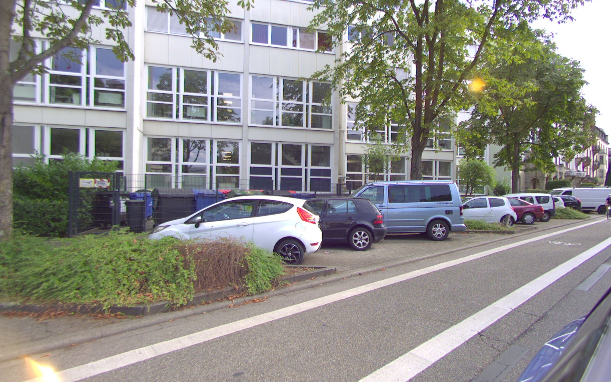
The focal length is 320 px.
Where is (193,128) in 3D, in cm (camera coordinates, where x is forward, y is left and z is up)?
(1726, 590, 312)

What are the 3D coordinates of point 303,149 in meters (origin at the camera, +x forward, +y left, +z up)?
(18.76, -0.14, 2.18)

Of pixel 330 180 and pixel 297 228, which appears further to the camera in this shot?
pixel 330 180

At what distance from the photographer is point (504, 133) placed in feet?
74.4

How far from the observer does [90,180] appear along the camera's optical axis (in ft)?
30.9

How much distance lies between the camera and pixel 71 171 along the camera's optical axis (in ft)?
34.1

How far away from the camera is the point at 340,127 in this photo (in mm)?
23252

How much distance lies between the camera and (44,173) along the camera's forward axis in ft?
31.3

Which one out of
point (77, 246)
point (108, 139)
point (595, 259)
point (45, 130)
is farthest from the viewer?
point (108, 139)

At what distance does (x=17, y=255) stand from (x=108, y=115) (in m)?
11.7

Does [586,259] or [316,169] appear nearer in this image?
[586,259]

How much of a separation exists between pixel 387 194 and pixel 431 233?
188 cm

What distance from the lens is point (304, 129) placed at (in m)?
18.7

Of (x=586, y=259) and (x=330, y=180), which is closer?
(x=586, y=259)

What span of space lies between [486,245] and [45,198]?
12.9m

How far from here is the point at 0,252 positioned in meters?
4.96

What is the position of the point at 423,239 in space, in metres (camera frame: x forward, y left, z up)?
(10.35, -3.98, -1.65)

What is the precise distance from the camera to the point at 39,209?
29.3 ft

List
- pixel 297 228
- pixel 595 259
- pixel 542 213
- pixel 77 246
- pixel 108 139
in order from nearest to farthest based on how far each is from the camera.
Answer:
pixel 77 246, pixel 297 228, pixel 595 259, pixel 542 213, pixel 108 139

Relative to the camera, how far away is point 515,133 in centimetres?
2298

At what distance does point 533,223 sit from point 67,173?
2052 cm

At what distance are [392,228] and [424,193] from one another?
158cm

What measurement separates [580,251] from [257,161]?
17984mm
